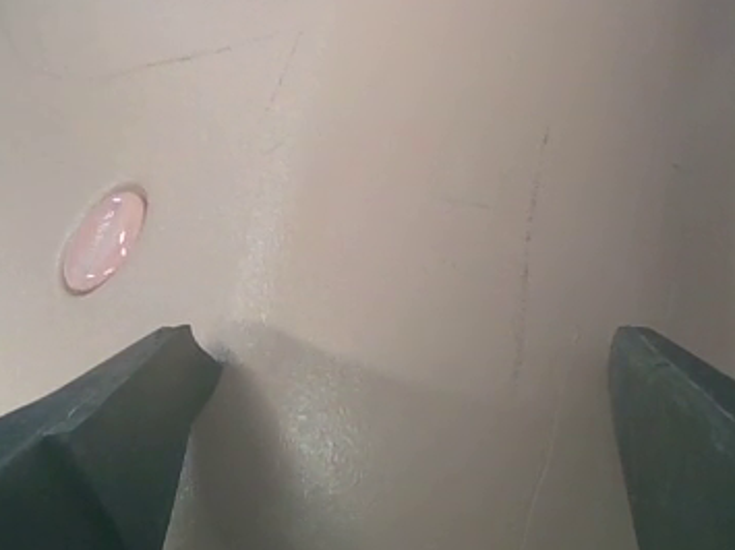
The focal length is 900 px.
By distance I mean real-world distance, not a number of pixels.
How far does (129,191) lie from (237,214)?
4.3cm

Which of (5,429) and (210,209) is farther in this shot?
(210,209)

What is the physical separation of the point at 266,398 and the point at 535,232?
55 mm

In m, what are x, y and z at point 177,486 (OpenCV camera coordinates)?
(-0.031, 0.035, 0.152)

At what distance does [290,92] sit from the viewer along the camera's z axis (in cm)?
18.2

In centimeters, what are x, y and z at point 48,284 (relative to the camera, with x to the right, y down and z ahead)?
(-7.3, 0.2, 21.1)

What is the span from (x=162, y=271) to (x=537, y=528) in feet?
0.289

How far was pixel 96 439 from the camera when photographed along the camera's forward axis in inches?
4.11

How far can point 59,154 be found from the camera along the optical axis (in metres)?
0.241

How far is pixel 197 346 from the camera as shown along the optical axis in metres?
0.152

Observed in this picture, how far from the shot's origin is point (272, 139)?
7.05 inches

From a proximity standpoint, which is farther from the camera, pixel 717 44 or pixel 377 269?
pixel 717 44

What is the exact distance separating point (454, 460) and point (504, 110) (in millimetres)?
66

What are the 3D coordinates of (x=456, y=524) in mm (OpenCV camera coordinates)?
(14, 39, 144)

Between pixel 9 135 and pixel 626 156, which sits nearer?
pixel 626 156

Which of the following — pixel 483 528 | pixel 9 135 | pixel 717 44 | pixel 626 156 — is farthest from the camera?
pixel 9 135

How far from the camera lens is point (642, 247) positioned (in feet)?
0.550

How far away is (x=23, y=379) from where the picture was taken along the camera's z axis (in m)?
0.199

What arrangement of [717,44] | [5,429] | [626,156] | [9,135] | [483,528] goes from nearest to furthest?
1. [5,429]
2. [483,528]
3. [626,156]
4. [717,44]
5. [9,135]

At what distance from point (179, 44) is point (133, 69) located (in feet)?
0.057

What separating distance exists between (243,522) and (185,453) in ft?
0.049

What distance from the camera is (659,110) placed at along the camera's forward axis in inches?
6.98

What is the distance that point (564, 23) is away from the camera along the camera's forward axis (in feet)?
0.575
